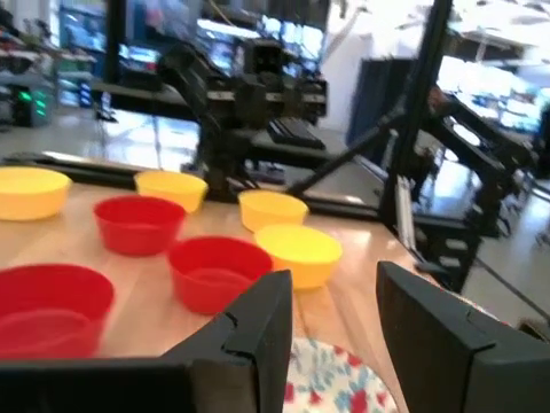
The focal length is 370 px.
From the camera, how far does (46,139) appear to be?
3823 millimetres

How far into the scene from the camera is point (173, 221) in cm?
54.1

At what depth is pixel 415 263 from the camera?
0.608 meters

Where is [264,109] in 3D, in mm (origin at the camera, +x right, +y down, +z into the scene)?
(-15, -139, 538)

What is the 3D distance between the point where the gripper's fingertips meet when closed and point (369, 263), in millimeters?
493

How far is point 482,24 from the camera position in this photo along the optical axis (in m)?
4.021

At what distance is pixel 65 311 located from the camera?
0.353 metres

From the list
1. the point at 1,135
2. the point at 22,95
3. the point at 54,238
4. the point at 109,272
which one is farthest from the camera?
the point at 22,95

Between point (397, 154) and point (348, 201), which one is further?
point (348, 201)

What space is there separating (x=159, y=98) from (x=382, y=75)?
3.356 meters

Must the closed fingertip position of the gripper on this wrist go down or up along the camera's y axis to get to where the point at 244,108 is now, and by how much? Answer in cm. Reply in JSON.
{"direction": "up", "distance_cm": 15.7}

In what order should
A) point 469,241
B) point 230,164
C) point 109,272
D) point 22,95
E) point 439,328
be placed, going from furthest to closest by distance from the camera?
point 22,95, point 469,241, point 230,164, point 109,272, point 439,328

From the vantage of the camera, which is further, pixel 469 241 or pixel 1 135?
pixel 1 135

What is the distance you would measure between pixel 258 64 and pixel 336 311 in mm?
367

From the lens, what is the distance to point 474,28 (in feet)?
13.306

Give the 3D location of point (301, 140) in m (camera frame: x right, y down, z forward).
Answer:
(0.082, -0.197, 1.113)

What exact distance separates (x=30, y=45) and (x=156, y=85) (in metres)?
4.124

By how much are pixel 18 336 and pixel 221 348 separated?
34.3 centimetres

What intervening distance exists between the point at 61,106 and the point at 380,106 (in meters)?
3.764

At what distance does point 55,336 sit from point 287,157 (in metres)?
0.841

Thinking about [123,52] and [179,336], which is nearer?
[179,336]

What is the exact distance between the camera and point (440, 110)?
816 mm

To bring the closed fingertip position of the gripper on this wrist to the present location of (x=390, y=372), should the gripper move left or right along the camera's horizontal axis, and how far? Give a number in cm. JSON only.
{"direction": "right", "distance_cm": 9.4}

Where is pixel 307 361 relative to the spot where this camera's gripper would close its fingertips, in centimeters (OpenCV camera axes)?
(1.2, 11.4, 21.0)

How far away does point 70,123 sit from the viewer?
4.705m

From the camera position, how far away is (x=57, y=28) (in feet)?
14.187

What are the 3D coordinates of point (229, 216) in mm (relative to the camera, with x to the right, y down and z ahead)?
(-80, 17, 668)
